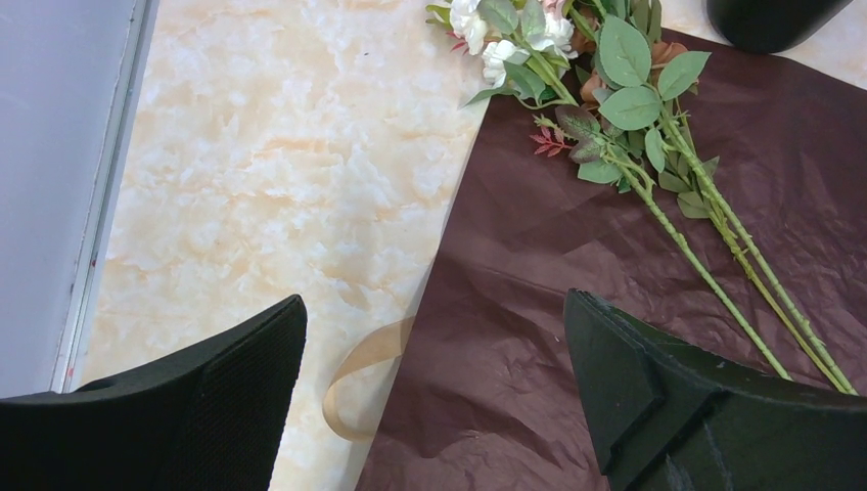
Input: Working up from the photo's lower edge, would the tan strip be met later than the black vase?
Output: No
Input: If the tan strip is nudged a bit to the right in the camera view, does the horizontal gap between it and the black vase shrink?
Output: Yes
Input: Using clock directions with 12 straight ahead, is the black vase nearer 3 o'clock or 9 o'clock for someone in front of the camera facing it?
Output: 9 o'clock
